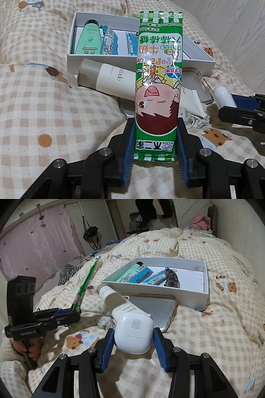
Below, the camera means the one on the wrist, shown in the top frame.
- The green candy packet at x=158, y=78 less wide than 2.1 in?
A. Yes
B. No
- A
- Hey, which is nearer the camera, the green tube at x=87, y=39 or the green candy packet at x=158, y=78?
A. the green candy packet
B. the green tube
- A
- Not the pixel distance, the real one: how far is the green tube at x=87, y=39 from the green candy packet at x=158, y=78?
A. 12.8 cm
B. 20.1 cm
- B
